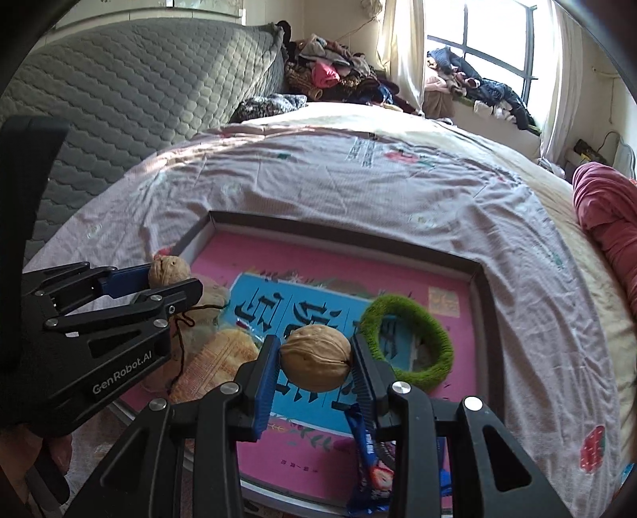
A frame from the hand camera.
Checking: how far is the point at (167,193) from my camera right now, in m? Looks like 0.354 m.
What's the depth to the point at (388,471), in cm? Looks like 10.0 cm.
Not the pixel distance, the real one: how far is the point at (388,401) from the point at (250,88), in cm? Straight line: 128.5 cm.
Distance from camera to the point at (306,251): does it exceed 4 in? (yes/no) Yes.
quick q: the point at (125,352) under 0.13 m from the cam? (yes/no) Yes.
